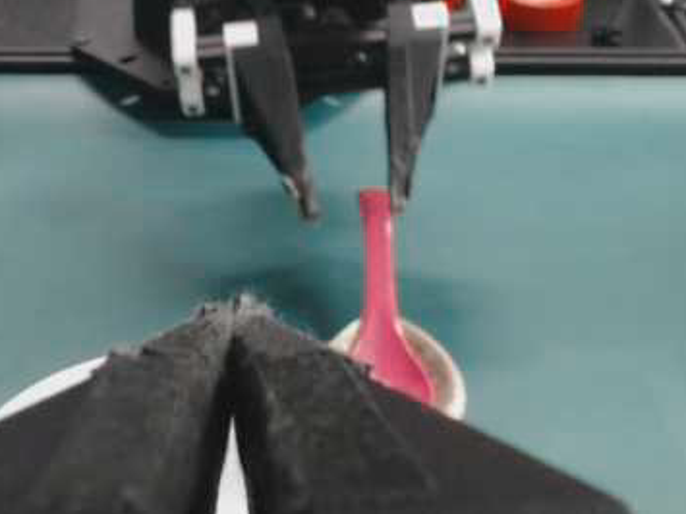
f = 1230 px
**The point at x=571, y=381 further away than the point at x=397, y=460? (Y/N)**
Y

**The point at x=57, y=431 further away than the point at x=151, y=263? (Y/N)**
N

**The point at x=315, y=487 further away than the point at x=248, y=221? (Y/N)**
N

**So how far is the point at x=397, y=460 from the point at x=228, y=171? I need it in centimetres. Round it.**
59 centimeters

**The point at x=228, y=171: less than 30 centimeters from camera? (Y/N)**
N

**In three-dimensional space, how far apart are the point at x=57, y=431 and the point at x=151, y=263? I need it in centimetres. Round it.**
51 centimeters

**How far do you reckon the point at x=571, y=381 is from the point at x=248, y=221? I need it in centimetres. Round it.**
18 centimeters

